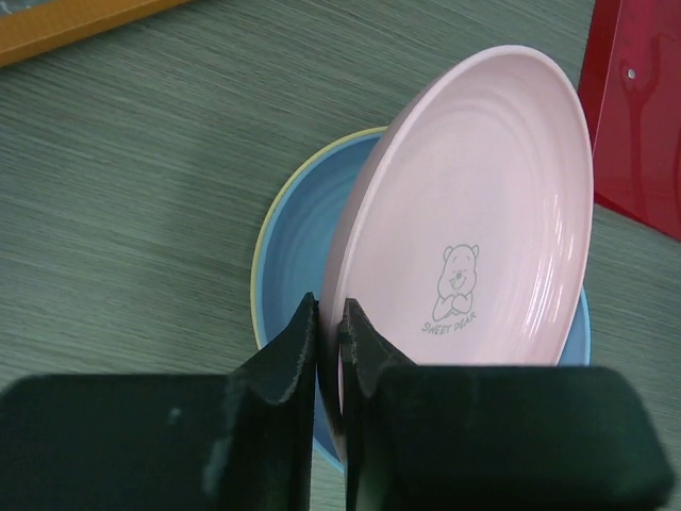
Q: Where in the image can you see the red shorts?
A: not found
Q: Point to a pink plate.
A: (479,225)
